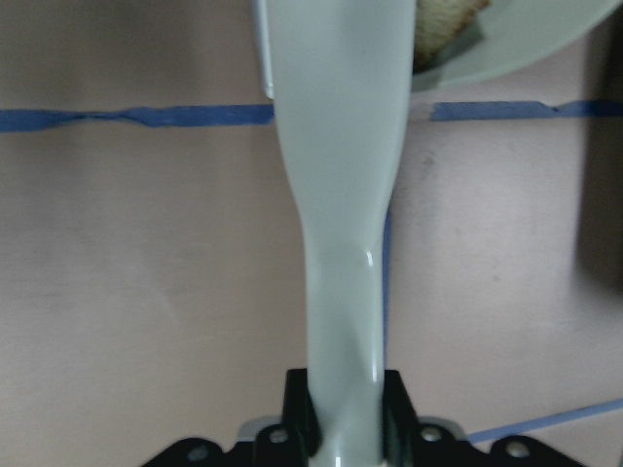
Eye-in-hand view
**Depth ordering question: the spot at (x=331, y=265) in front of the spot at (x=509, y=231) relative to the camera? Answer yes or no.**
Yes.

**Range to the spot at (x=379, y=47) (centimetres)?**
13.6

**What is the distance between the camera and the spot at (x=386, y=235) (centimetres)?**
27.2

